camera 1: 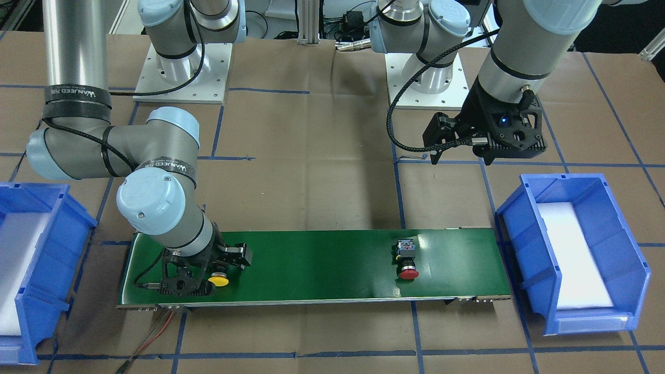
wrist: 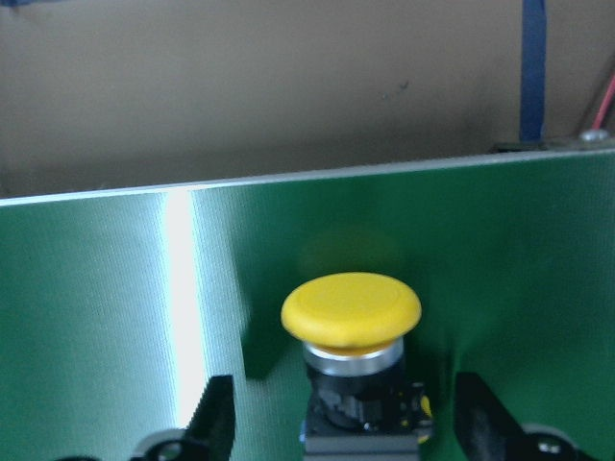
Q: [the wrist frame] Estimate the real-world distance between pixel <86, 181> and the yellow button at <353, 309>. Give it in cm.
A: 16.3
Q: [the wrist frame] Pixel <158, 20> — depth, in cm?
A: 20.6
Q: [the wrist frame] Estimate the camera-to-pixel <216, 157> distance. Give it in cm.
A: 21.5
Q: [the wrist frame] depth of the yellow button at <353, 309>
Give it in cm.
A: 13.0
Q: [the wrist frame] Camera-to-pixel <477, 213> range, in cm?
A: 14.1
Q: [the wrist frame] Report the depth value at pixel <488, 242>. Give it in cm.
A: 14.2
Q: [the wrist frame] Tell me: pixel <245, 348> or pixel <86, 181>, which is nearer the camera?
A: pixel <245, 348>
